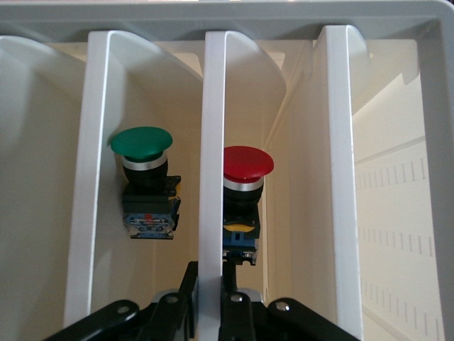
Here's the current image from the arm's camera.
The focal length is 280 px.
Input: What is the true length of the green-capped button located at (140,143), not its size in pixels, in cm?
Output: Around 3.7 centimetres long.
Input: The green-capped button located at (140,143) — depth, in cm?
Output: The camera is 17.4 centimetres from the green-capped button located at (140,143).
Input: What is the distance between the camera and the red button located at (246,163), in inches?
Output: 6.6 inches.
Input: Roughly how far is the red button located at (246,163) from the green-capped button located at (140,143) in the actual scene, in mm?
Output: 68 millimetres
